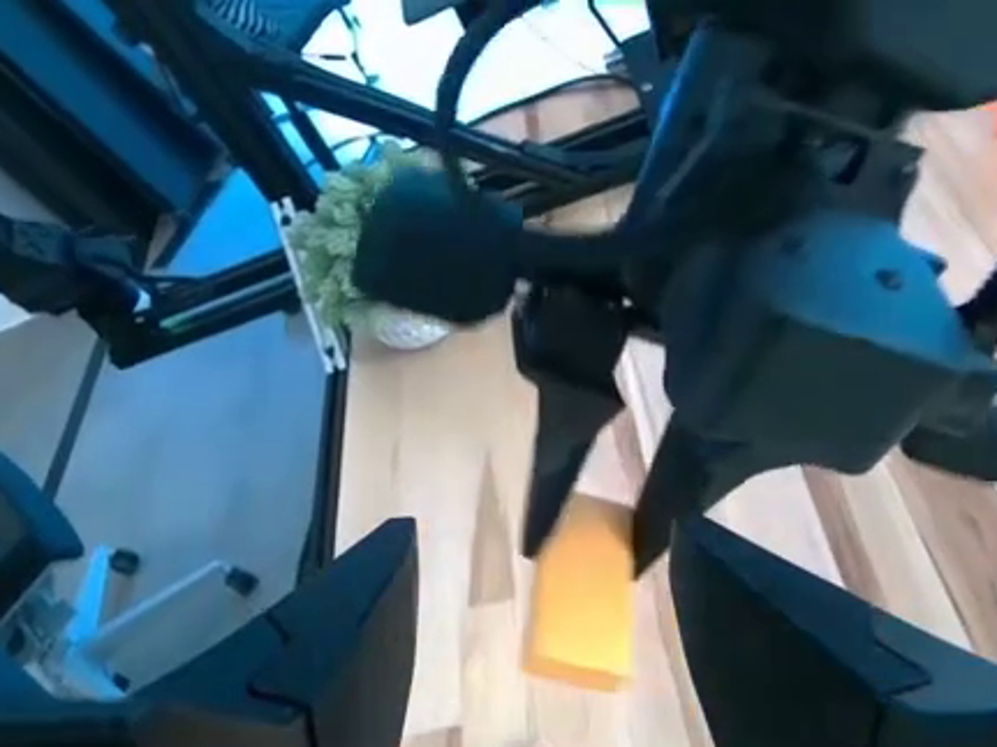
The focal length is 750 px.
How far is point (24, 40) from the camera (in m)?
2.411
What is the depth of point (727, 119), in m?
0.168
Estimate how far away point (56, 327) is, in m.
2.806
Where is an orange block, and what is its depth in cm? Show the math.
Location: (577, 651)
Opposite edges: (536, 585), (632, 597)
Span in the image = √((632 - 536)² + (597 - 585)²) = 97 px
Real span ≈ 3.0 cm
Depth = focal length · real span / span in the image = 750 · 3.0 / 97 = 23.2 cm
